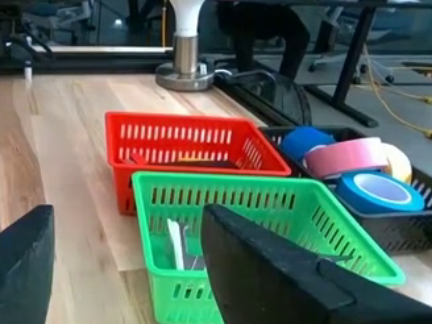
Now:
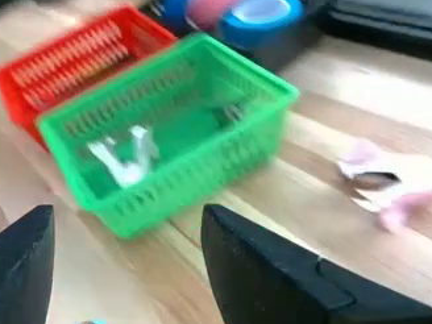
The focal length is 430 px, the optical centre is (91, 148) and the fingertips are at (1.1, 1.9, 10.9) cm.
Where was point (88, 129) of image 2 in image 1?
[171, 205]
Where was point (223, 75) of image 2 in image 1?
[319, 225]
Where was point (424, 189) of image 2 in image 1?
out of view
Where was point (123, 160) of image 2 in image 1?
[190, 252]
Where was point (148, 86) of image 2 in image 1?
[243, 197]
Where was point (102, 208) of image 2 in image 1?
[160, 277]
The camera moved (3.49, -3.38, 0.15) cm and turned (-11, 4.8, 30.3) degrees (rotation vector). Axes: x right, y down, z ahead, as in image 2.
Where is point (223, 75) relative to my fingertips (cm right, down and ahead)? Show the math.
Match in image 1: (319, 225)
Lens distortion: small
Corrected for the turn = (319, 225) rotated by (11, -4.8, -30.3) degrees = (264, 32)
Shift in y = 32 − 75 = -43 px
Pixels from centre = 32 − 148 = -116 px
Depth = (focal length × move down − pixels from centre × move ahead) ÷ shift = (430 × (-3.38) − (-116) × 0.15) ÷ (-43) = (-1453.4 − (-17.4)) ÷ (-43) = -1436 ÷ (-43) = 33.4 cm
Right of the camera = (x − centre x) × depth ÷ focal length = (223 − 91) × 33.4 ÷ 430 = 10.3 cm
Down from the camera = (y − centre y) × depth ÷ focal length = (75 − 148) × 33.4 ÷ 430 = -5.7 cm
From the fingertips = (right, down, depth) − fingertips = (10.3, -5.7, 33.4) − (1.1, 1.9, 10.9) = (9.2, -7.6, 22.5) cm
Would the fingertips close on that exact spot? no
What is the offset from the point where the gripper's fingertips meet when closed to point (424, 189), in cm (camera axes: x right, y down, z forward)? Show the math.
Match in image 1: out of view, so can't triangulate
Depth ≈ 23.5 cm
Right of the camera ≈ 18.4 cm
Down from the camera ≈ 2.3 cm
From the fingertips = (right, down, depth) − fingertips = (18.4, 2.3, 23.5) − (1.1, 1.9, 10.9) = (17.3, 0.4, 12.6) cm
Would the fingertips close on that exact spot? no
